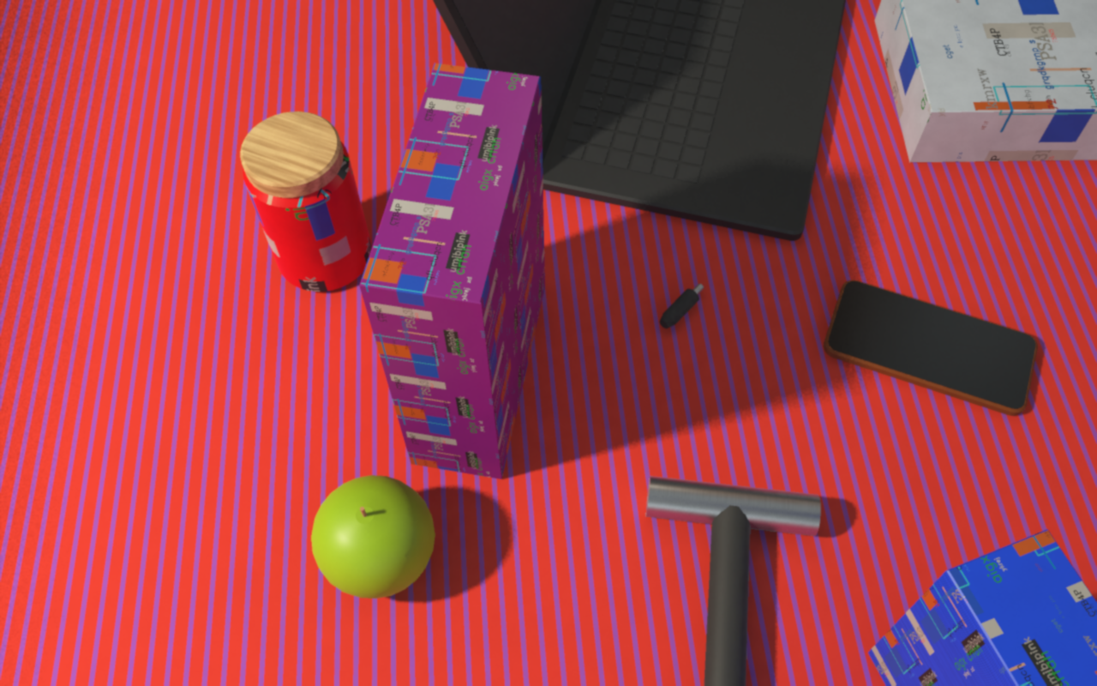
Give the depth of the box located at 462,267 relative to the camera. around 535 millimetres
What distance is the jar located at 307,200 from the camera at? around 699 millimetres
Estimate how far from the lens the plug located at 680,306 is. around 767 millimetres
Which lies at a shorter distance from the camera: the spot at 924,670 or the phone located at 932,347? the spot at 924,670
